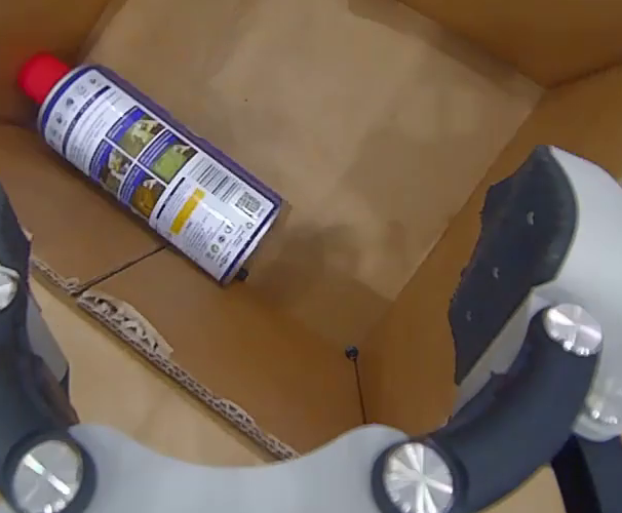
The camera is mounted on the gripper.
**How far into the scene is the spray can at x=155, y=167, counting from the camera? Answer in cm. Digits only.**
27.6

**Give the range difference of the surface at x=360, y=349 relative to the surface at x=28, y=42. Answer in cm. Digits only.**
8.3

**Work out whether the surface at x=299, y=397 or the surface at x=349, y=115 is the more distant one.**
surface at x=349, y=115

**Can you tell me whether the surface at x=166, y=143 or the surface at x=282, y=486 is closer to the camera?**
surface at x=282, y=486

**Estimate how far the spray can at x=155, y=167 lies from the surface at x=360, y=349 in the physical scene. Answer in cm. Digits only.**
18.5

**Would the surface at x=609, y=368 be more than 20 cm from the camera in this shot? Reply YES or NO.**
NO

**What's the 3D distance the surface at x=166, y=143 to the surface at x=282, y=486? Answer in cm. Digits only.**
24.9

